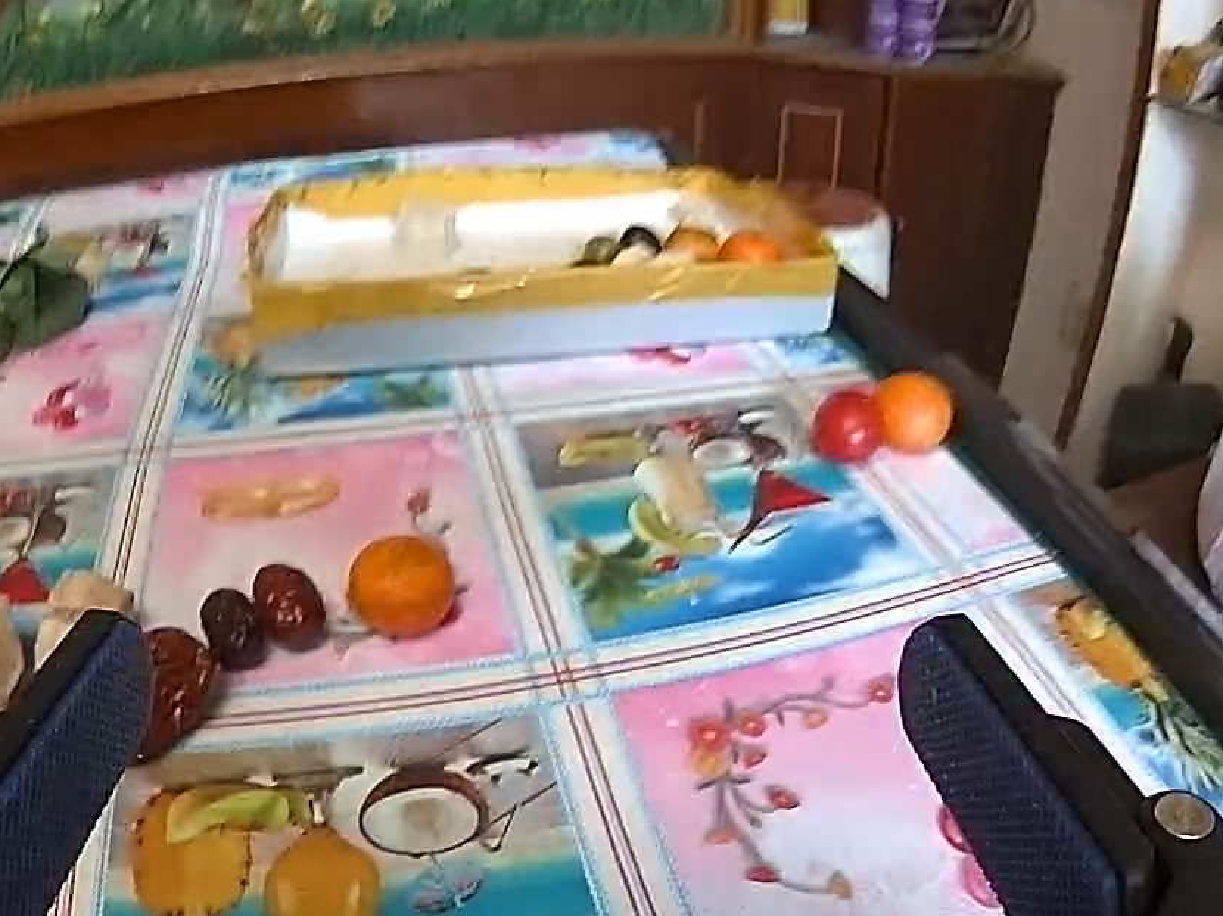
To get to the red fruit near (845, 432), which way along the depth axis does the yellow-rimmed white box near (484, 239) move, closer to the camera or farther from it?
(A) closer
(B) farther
A
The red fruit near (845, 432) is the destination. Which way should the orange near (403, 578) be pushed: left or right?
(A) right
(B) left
A
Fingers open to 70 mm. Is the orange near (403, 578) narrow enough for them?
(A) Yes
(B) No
A
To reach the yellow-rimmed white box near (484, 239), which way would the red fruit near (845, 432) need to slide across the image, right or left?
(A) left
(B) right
A
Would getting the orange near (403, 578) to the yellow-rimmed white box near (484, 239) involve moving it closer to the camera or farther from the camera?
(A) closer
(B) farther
B
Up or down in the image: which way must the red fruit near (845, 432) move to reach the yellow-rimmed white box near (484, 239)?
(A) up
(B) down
A
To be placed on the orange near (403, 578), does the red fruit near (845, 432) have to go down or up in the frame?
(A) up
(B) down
B
